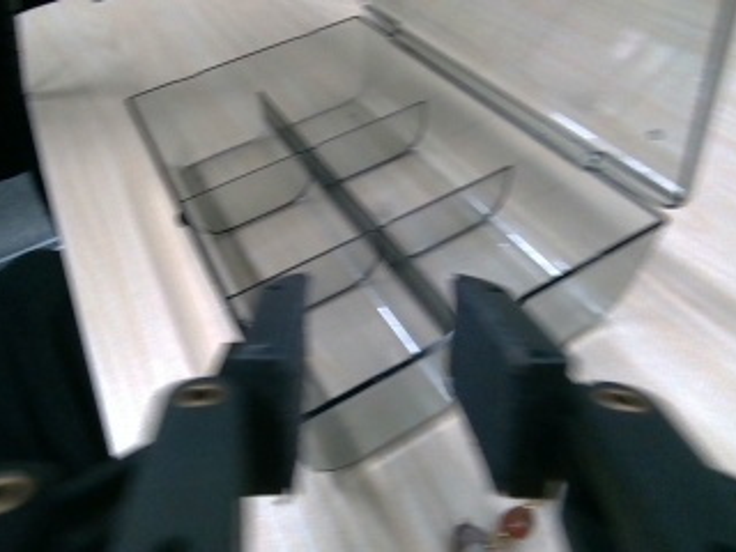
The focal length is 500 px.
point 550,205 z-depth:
219 mm
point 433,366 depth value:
136 mm
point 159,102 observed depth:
221 mm
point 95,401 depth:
269 mm
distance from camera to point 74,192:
250 mm
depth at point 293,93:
257 mm
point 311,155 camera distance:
251 mm
